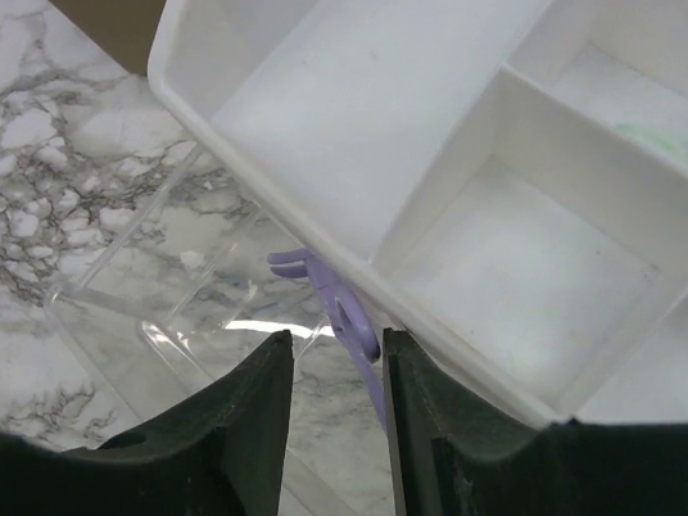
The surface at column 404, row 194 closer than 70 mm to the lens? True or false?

false

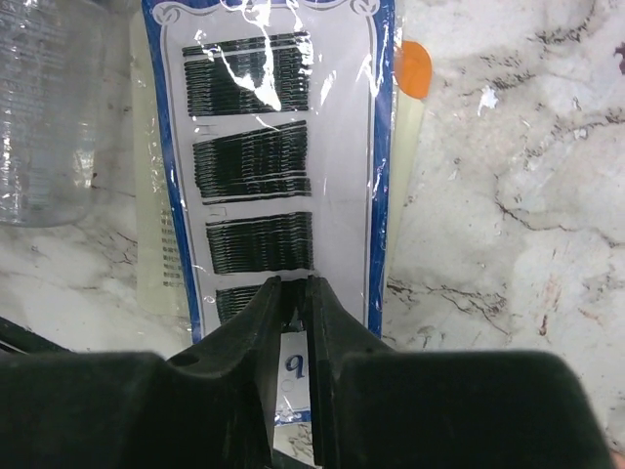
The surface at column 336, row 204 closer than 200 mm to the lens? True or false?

true

